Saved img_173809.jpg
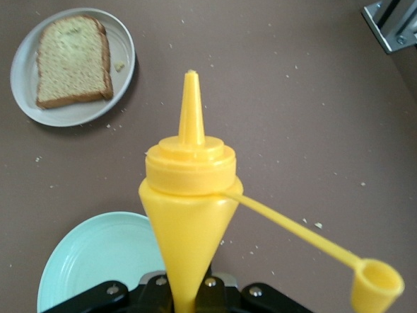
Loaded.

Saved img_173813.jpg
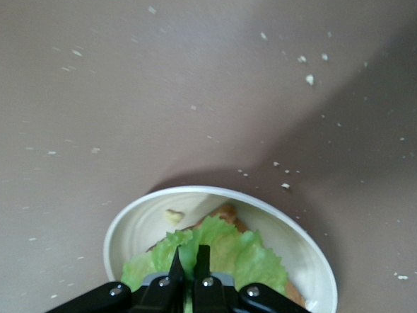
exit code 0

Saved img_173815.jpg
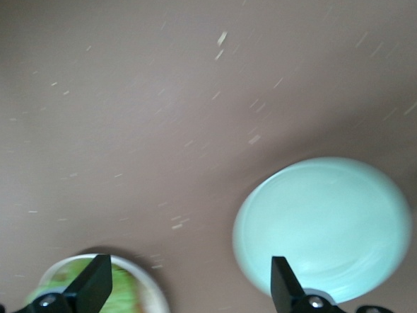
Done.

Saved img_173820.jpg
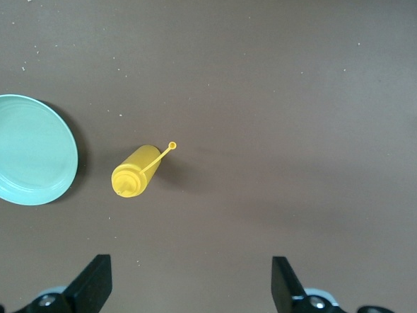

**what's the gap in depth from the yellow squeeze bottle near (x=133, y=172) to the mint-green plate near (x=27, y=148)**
5.5 in

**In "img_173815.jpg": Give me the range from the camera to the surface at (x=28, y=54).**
14.0 in

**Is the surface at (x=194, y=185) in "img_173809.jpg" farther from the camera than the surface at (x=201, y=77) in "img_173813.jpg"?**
No

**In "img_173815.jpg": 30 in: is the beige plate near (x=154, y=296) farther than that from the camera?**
No

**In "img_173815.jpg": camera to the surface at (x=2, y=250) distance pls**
17.4 in

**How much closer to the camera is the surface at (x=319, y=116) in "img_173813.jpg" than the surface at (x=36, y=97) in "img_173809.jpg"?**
9.6 in

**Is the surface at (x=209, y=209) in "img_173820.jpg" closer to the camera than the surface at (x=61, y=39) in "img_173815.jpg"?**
No

